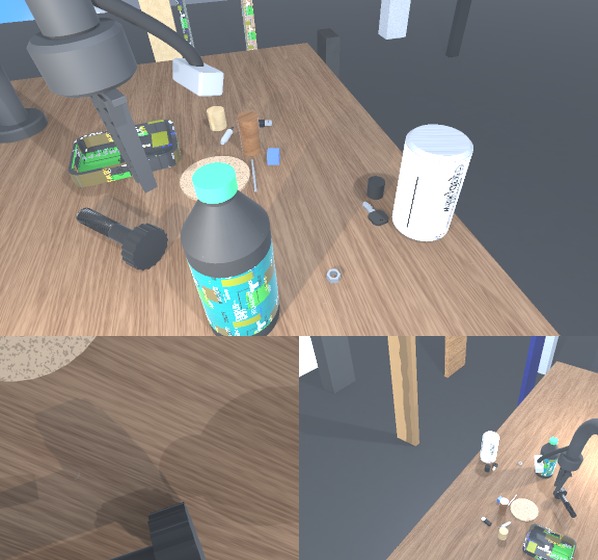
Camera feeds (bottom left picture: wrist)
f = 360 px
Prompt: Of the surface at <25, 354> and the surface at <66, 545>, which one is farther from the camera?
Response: surface at <66, 545>

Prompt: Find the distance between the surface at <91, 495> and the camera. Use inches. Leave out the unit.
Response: 7.3

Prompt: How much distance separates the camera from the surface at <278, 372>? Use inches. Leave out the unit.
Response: 6.5

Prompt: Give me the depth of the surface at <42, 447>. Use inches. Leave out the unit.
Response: 6.9

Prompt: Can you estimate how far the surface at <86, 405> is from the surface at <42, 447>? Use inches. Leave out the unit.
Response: 1.2

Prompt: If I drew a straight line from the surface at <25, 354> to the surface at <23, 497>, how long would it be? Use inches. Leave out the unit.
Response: 2.9

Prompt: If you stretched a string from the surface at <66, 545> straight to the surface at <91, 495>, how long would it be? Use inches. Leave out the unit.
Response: 1.3

